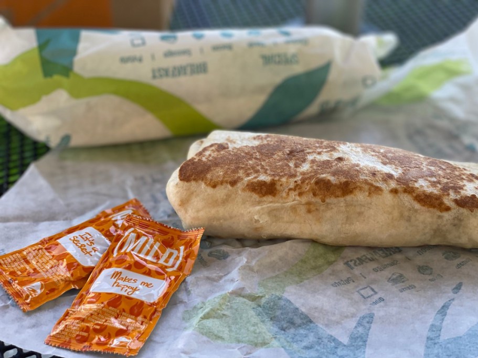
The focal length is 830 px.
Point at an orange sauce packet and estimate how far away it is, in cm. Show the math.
Location: (128, 288)
Edges: (74, 349), (194, 229)
Size in pixels = √((194 − 74)² + (349 − 229)²) = 170 px
Real size ≈ 7.2 cm
Distance from the camera = focal length × real size ÷ size in pixels = 830 × 7.2 ÷ 170 = 35.2 cm
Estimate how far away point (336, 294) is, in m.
0.358
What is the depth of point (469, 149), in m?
0.475
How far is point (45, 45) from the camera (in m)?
0.441
